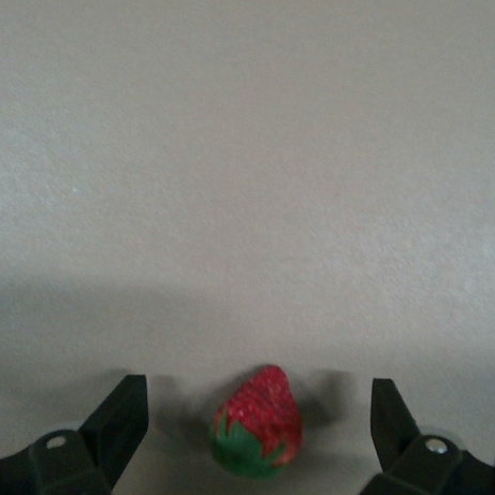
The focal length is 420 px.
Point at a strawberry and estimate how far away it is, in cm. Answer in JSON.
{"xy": [257, 425], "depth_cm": 14.0}
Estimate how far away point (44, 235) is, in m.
0.155
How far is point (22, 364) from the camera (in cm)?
15.1
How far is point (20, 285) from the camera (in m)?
0.153
